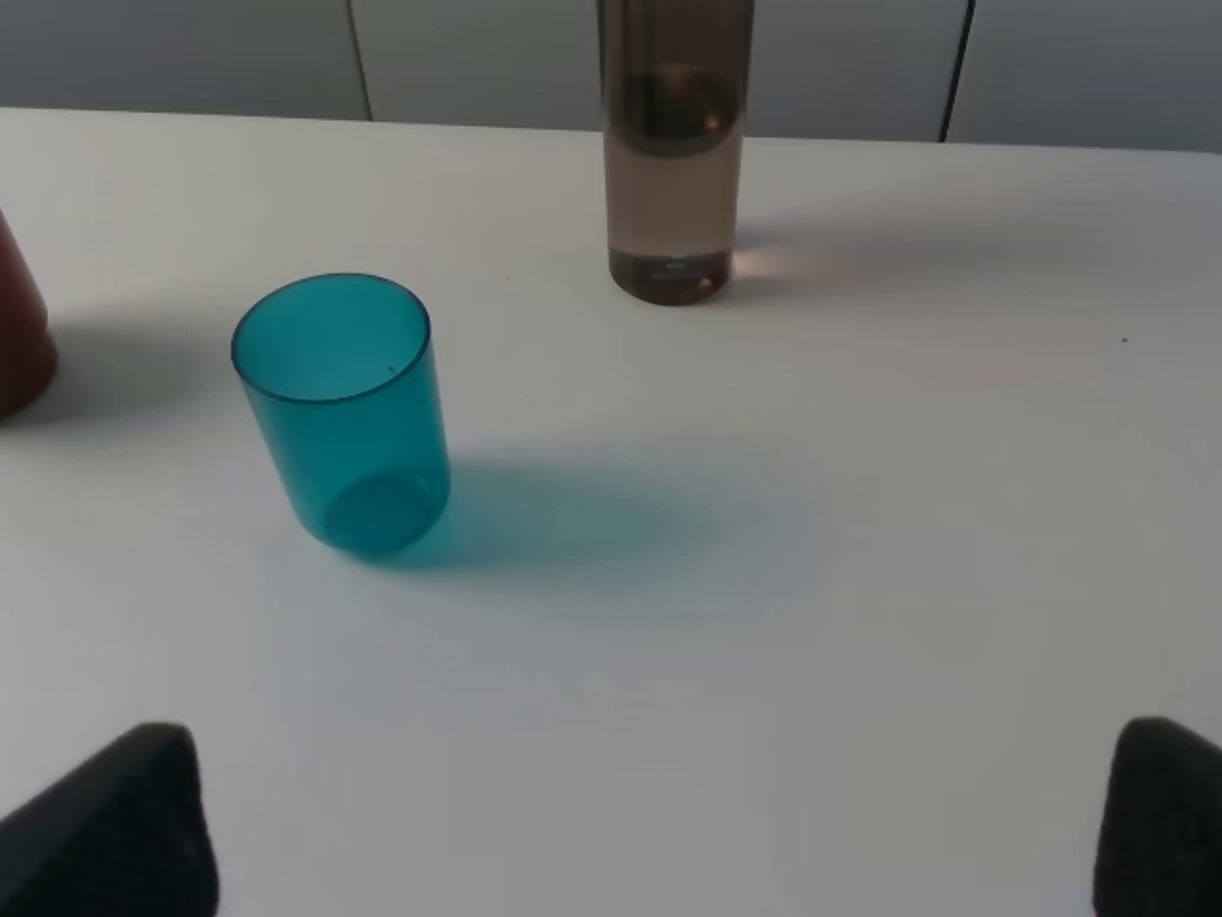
Query: Estimate the distance between the camera and the teal cup near x=333, y=354. Use centimetres. Number only.
Result: 45.4
Query: How long is the teal cup near x=333, y=354, measured along its longest visible side, in centimetres? Number only.
Result: 10.9
Query: Does the teal cup near x=333, y=354 have a width larger than 11cm? Write 1 for yes and 0 for no.
Result: 0
Query: If you measured straight from the red cup near x=27, y=352 to the teal cup near x=333, y=354 with a ruler, what would you get, in centimetres? Number only.
Result: 16.1
Query: Say the depth of the red cup near x=27, y=352. Use centimetres. Number only.
Result: 51.6
